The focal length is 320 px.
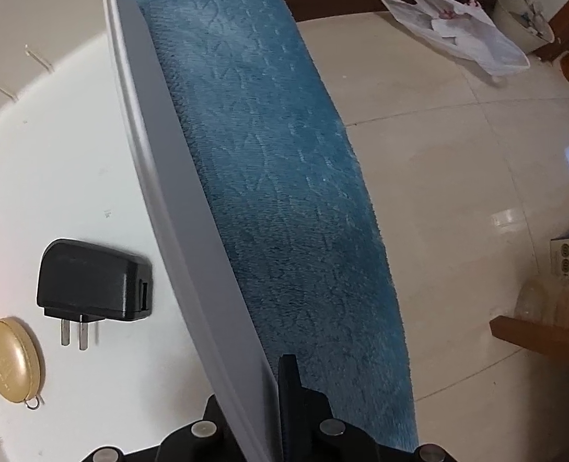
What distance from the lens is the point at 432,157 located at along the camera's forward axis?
0.83 metres

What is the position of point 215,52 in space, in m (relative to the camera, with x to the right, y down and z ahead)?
(-0.035, -0.099, 0.153)

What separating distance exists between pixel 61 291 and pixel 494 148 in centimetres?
108.6

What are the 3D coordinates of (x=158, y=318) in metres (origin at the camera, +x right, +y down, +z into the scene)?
(-0.059, 0.039, 0.137)

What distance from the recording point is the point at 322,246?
138 millimetres

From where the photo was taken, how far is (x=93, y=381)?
13.5 cm

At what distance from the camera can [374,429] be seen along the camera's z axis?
127 mm

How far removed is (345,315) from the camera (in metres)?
0.13

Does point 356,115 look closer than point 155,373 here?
No

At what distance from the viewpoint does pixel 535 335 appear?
0.56m

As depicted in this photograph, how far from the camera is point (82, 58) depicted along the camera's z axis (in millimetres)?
160

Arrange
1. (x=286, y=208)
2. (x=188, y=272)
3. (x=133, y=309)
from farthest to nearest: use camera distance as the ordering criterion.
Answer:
(x=286, y=208) > (x=133, y=309) > (x=188, y=272)

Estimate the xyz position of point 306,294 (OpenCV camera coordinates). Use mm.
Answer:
(10, 27, 136)

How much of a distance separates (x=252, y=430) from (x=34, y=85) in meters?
0.25

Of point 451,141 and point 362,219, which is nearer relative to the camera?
point 362,219

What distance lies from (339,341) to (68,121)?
19.5 cm

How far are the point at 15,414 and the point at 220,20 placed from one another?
0.920ft

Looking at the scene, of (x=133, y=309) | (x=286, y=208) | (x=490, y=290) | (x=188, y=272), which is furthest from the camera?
(x=490, y=290)

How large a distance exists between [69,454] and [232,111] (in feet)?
0.73

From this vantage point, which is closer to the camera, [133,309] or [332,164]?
[133,309]

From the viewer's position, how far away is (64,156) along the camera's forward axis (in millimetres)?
151

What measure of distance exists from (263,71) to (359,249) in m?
0.10

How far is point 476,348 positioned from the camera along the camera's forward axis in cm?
75.0
